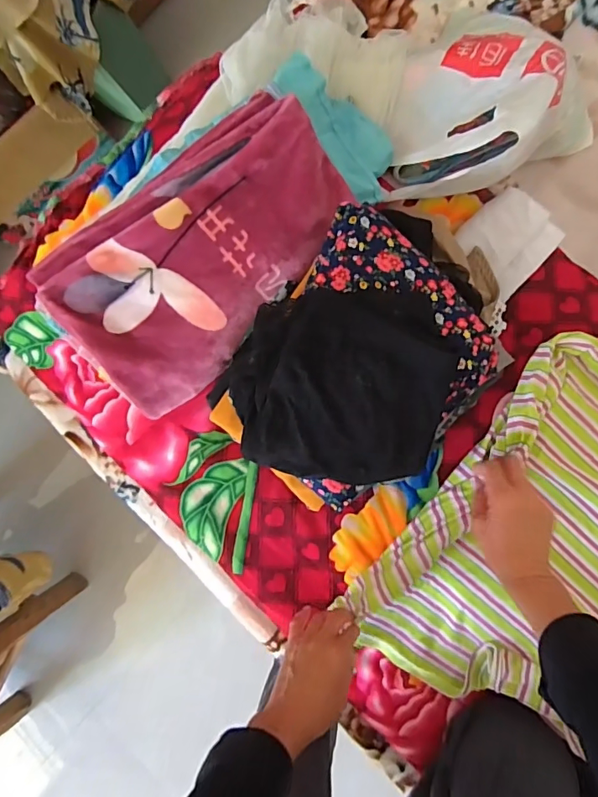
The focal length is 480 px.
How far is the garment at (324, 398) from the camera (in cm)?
44.1
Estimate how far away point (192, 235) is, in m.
0.496
